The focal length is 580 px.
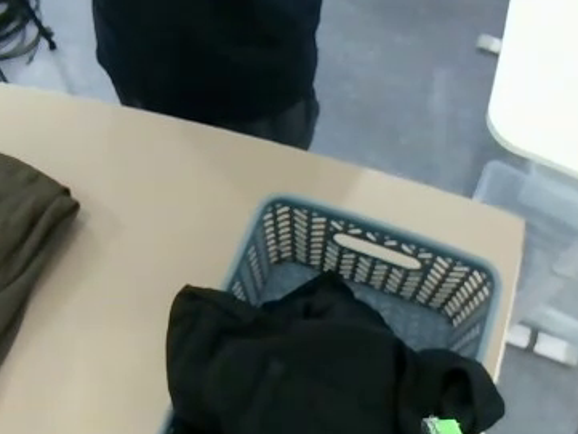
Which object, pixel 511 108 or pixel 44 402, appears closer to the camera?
pixel 44 402

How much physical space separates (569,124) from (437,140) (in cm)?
106.6

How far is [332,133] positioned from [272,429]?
1489 mm

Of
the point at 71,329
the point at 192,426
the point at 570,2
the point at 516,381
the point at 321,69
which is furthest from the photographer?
the point at 321,69

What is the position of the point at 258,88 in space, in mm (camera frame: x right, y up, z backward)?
(-43, 186, -834)

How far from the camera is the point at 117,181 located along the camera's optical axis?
0.671 metres

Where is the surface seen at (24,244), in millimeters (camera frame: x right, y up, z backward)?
(-286, -24, -590)

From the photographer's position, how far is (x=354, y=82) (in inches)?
74.06

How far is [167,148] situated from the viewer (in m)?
0.691

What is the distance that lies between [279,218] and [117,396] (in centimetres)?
24.4

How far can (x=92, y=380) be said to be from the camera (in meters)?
0.563

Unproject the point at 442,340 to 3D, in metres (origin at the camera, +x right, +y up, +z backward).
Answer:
(0.159, -0.124, -0.577)

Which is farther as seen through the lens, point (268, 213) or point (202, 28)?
point (202, 28)

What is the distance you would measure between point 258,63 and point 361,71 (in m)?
1.187

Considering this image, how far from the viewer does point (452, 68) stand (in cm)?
192.4

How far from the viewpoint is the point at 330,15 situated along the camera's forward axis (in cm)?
203.2

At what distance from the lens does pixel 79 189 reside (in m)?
0.667

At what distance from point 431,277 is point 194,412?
0.259 meters

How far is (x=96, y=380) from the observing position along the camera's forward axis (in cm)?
56.3

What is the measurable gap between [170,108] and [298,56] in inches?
8.12

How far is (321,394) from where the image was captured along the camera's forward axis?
0.369 m

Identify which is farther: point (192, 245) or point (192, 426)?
point (192, 245)

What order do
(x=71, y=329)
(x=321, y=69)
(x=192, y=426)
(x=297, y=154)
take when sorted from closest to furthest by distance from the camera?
1. (x=192, y=426)
2. (x=71, y=329)
3. (x=297, y=154)
4. (x=321, y=69)
